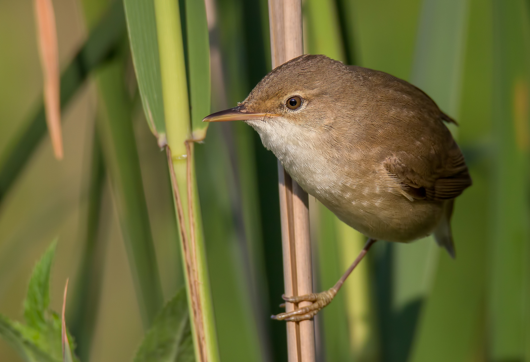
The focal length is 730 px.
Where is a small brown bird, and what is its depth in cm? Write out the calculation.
Position in the image: (358, 152)
Endpoints: (269, 74), (454, 245)
Apparent size = sqrt((454 - 269)^2 + (245 - 74)^2) = 252 px
Real size: about 6.8 cm
Distance = focal length * real size / apparent size = 730 * 6.8 / 252 = 19.7 cm
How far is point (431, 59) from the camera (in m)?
0.207
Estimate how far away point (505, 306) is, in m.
0.202
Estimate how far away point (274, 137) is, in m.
0.187
